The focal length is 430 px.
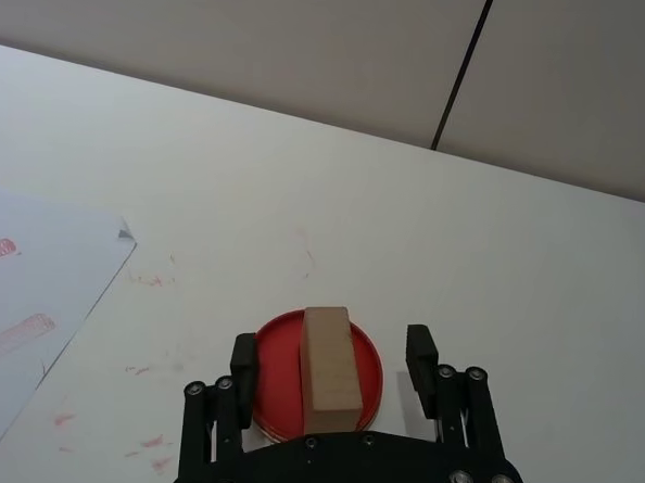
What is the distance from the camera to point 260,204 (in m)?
0.29

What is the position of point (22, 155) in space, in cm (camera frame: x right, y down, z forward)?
(-20.2, -5.8, 28.4)

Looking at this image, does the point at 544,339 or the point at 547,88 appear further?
the point at 547,88

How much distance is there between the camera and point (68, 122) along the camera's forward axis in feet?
1.02

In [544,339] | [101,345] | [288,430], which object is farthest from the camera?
[544,339]

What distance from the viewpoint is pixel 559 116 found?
0.34 m

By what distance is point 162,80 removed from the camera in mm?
390

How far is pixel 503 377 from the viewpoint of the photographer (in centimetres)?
24.3

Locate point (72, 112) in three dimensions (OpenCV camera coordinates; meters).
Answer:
(-0.189, -0.098, 0.319)

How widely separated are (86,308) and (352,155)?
0.22 m

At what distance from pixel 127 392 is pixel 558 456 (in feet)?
0.71

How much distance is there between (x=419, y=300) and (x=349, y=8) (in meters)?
0.22

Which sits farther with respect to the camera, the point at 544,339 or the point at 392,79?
the point at 392,79

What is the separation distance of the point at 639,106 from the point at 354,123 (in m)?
0.22

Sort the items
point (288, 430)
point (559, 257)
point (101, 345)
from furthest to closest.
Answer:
point (559, 257)
point (101, 345)
point (288, 430)

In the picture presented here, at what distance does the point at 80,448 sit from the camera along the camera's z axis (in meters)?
0.19

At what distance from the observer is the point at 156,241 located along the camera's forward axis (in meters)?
0.26

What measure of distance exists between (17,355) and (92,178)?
121mm

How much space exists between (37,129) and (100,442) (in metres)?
0.23

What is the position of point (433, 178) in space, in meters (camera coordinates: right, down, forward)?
(0.089, -0.050, 0.341)

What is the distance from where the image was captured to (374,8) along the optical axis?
0.31m

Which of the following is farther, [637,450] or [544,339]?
[544,339]

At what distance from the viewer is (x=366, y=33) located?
1.073 feet
